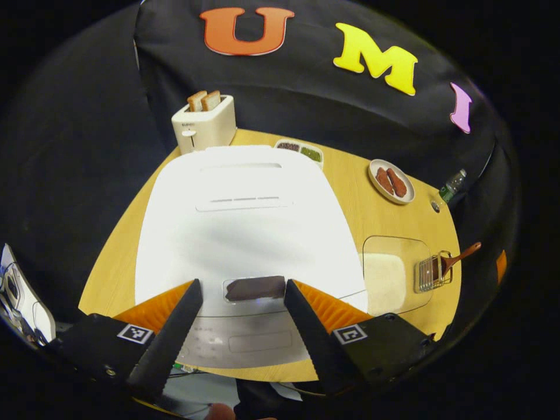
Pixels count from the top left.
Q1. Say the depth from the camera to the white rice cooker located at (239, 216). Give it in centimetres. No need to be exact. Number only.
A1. 19

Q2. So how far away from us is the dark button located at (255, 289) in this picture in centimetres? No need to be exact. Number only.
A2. 15

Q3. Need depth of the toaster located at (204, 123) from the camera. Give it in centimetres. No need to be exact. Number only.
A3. 34

